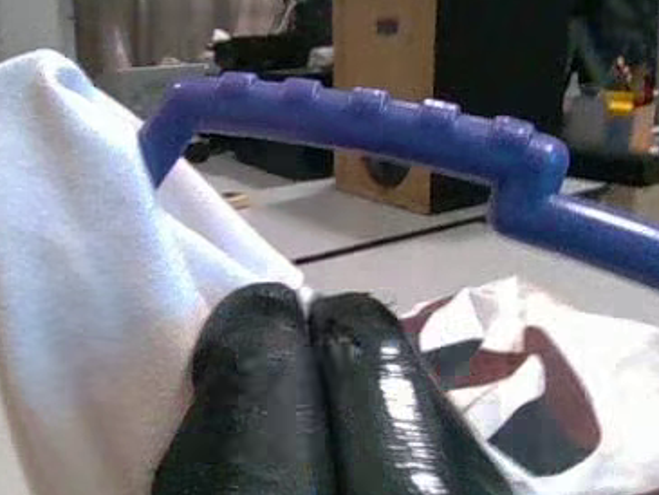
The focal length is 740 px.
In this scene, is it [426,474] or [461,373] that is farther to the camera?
[461,373]

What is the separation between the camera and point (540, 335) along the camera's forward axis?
291mm

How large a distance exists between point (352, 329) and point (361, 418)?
2.0 centimetres

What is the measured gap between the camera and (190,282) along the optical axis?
10.3 centimetres

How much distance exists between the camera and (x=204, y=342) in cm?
8.7

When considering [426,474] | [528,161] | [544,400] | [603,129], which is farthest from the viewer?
[603,129]

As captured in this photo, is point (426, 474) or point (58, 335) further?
point (58, 335)

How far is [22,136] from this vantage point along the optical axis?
107 millimetres

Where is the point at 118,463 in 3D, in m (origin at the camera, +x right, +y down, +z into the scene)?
(-0.029, 0.030, 0.098)

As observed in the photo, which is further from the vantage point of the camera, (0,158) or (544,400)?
(544,400)

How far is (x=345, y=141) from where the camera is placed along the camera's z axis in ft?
0.32

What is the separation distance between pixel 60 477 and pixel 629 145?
1.25 m

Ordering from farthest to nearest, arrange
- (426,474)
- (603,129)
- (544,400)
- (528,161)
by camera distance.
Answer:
(603,129) > (544,400) > (528,161) > (426,474)

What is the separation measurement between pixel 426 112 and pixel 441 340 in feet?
0.62

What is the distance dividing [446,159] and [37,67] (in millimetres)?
62

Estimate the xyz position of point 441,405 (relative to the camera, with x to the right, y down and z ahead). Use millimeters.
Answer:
(11, 16, 74)

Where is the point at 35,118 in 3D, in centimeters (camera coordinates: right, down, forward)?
(-4.4, -2.0, 10.6)

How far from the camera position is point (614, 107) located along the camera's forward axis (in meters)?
1.19

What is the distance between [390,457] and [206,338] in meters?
0.03

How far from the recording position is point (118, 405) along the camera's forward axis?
0.321ft

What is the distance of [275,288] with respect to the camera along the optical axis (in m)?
0.10

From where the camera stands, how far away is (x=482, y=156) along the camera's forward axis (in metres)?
0.09
